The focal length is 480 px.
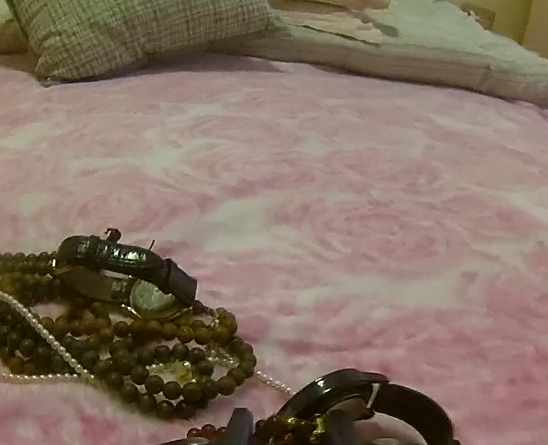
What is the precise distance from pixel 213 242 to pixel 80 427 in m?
0.170

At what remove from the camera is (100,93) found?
0.605 metres

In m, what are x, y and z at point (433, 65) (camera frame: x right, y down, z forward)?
(0.306, -0.318, 0.884)

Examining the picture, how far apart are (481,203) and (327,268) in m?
0.216

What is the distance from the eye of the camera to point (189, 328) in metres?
0.218

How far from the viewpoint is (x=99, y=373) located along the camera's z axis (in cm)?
18.6

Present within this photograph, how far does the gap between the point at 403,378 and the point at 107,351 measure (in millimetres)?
139

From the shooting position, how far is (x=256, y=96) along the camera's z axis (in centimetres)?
65.8

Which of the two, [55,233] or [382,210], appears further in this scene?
[382,210]

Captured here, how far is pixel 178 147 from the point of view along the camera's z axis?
46.0cm

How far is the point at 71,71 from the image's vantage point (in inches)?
25.53

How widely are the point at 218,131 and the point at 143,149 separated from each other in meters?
0.095

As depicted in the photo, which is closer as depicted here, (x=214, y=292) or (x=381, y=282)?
(x=214, y=292)

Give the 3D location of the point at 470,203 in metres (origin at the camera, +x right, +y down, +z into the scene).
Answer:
(0.184, -0.022, 0.432)

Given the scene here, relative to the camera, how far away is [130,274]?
22.5cm

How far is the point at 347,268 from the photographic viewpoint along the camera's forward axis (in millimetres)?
306

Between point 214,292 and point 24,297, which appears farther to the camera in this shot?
point 214,292
